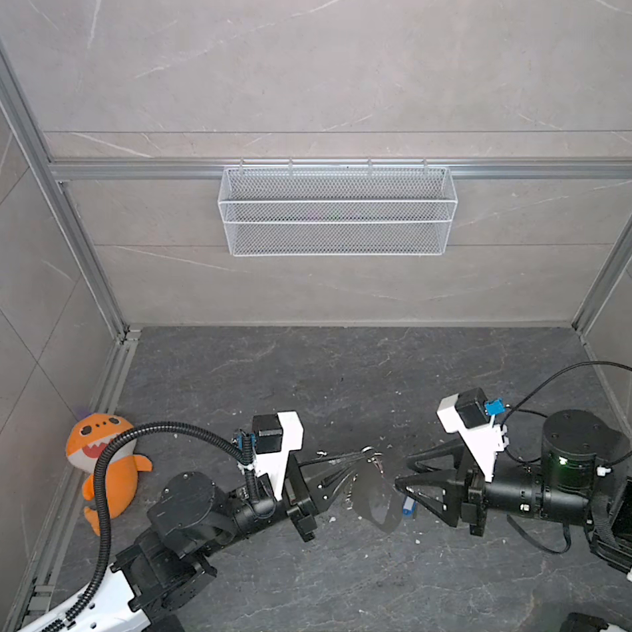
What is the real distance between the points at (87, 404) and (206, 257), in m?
0.447
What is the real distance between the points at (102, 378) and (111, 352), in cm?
9.2
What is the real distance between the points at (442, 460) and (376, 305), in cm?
42.9
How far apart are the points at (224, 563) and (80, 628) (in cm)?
40.8
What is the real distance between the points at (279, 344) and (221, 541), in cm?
71.6
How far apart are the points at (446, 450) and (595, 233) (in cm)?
77.8
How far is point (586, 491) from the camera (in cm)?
45.6
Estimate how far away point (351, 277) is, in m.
1.146
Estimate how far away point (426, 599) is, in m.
0.824
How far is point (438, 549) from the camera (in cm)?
87.4
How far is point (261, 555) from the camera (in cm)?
87.1
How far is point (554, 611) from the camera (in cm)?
81.6
